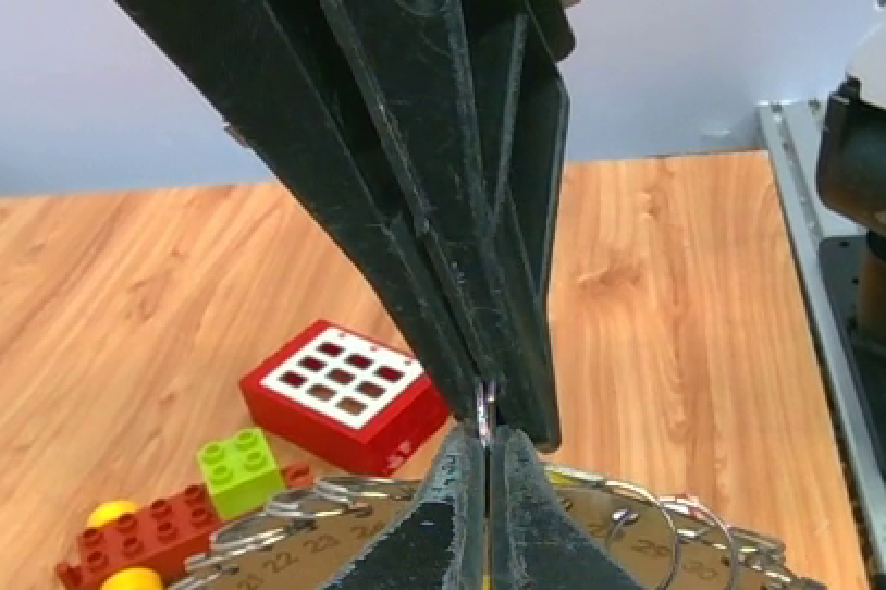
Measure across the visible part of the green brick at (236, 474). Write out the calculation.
Real size ~ 3.1 cm
Endpoints: (208, 486), (272, 459)
Size in pixels = sqrt((272 - 208)**2 + (486 - 459)**2) = 69 px
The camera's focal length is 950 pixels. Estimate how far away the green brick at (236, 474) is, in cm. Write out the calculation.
Distance = focal length * real size / size in pixels = 950 * 3.1 / 69 = 42.7 cm
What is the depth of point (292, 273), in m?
0.644
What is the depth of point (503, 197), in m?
0.159
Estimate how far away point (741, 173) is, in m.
0.677
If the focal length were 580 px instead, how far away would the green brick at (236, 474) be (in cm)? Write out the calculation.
Distance = focal length * real size / size in pixels = 580 * 3.1 / 69 = 26.1 cm
